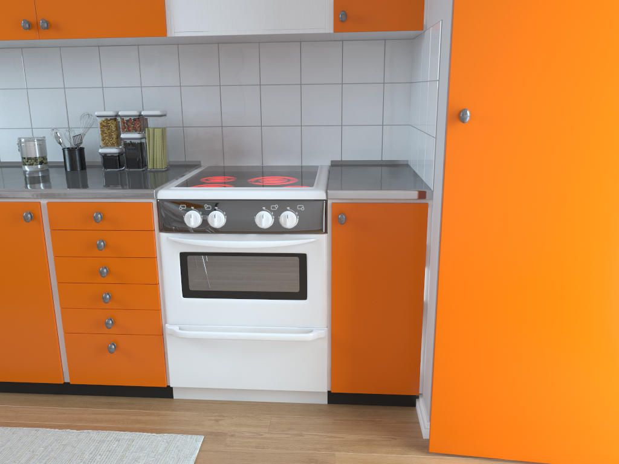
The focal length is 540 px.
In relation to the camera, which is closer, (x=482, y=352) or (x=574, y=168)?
(x=574, y=168)

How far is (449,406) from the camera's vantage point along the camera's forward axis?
1752 millimetres

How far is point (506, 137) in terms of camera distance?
1.52 metres

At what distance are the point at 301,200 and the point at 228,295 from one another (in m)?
0.46

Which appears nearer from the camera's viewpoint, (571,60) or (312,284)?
(571,60)

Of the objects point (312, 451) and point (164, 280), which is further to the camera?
point (164, 280)

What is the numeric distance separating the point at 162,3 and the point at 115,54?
528 millimetres

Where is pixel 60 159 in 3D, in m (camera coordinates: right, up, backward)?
(-1.14, 0.33, -2.62)

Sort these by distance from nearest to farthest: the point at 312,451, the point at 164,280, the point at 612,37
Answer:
1. the point at 612,37
2. the point at 312,451
3. the point at 164,280

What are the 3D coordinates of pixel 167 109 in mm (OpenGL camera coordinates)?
(-591, 550, -2519)

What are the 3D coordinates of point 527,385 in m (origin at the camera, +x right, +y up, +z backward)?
(0.74, -0.50, -1.69)

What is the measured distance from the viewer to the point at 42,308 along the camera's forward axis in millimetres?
2079

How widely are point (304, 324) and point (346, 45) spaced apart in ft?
4.09

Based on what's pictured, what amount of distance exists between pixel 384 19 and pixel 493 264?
39.7 inches

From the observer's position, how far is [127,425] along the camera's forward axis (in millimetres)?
1997

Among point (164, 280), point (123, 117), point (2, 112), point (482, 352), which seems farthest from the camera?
point (2, 112)

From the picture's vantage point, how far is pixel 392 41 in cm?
236

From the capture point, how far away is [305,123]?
2481 mm

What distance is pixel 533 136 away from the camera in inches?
59.3

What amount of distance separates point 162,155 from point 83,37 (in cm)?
56

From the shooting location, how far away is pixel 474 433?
176cm

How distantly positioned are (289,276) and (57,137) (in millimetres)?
1238

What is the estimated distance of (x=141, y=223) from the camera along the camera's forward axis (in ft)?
6.42
